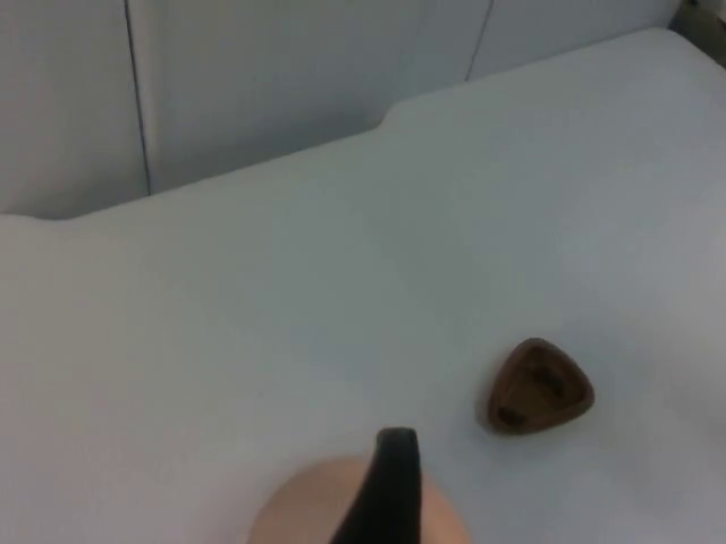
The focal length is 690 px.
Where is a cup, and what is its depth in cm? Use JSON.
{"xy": [539, 385], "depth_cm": 58.8}
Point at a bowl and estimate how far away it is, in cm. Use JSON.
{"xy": [307, 511], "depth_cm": 47.1}
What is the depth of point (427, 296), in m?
0.639
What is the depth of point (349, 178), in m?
0.718
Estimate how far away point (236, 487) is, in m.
0.504
